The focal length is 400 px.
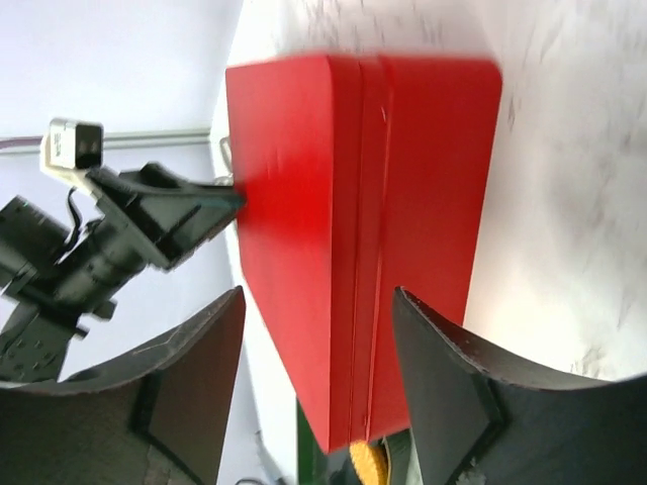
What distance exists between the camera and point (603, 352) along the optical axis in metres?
0.142

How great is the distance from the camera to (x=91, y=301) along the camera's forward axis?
0.376 meters

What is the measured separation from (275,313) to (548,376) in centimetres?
22.5

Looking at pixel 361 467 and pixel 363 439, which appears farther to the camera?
pixel 361 467

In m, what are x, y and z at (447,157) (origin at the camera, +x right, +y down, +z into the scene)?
(0.053, -0.036, 0.166)

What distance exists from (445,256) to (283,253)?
0.094 meters

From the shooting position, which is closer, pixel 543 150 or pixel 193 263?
pixel 543 150

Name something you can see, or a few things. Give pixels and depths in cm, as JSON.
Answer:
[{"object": "orange cookie", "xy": [369, 465], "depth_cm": 30.9}]

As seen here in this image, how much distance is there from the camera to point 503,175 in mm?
170

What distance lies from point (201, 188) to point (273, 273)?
0.180 m

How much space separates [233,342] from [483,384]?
83mm

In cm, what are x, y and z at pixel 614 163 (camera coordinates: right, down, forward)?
(9.7, -2.6, 12.9)

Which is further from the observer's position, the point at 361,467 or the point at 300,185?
the point at 361,467

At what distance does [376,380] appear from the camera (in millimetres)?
197

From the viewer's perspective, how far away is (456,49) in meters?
0.184

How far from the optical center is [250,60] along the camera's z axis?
0.501 m

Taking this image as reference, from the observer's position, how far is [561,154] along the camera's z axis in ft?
0.476

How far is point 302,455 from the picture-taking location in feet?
1.612
